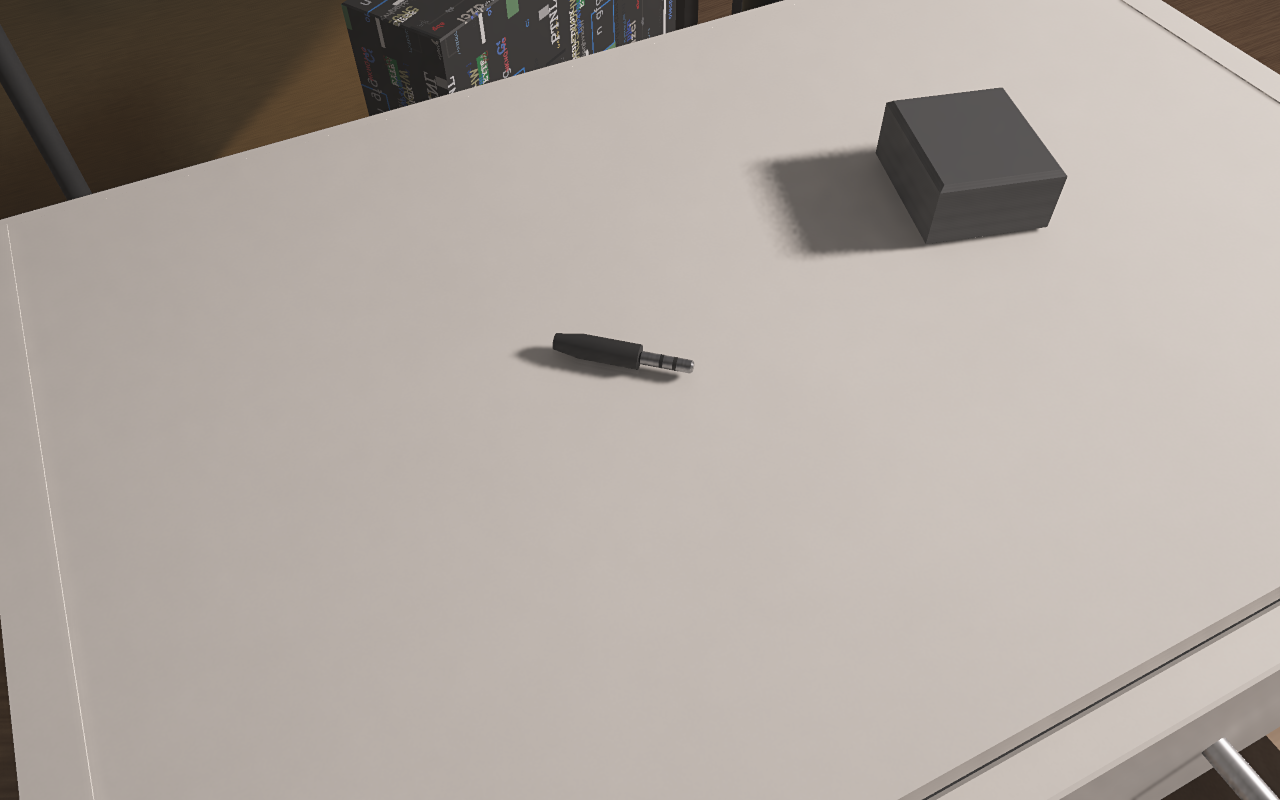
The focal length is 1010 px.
Operator: Depth of the plug seen at column 616, row 352 from the viewer (millimeters)?
Robot: 254 mm
Operator: Could you estimate how far the block seen at column 968, row 165 is from the camera (millimeters)?
Robot: 276 mm
Operator: Depth reading at the spot at pixel column 1057, row 641 (millimeters)?
Robot: 210 mm
Operator: Camera-wise, the spot at pixel column 745, row 297 or the spot at pixel column 1180, row 790, which is closer?
Robot: the spot at pixel column 745, row 297
Operator: Estimate the distance from the camera to the spot at pixel column 290, row 567. Use millimeters.
Robot: 222 mm
Operator: Camera distance of the spot at pixel column 809, row 323 (millimeters)?
Robot: 268 mm
Operator: Need to know the nearer one: the spot at pixel column 1273, row 788 or the spot at pixel column 521, row 463.
Robot: the spot at pixel column 521, row 463
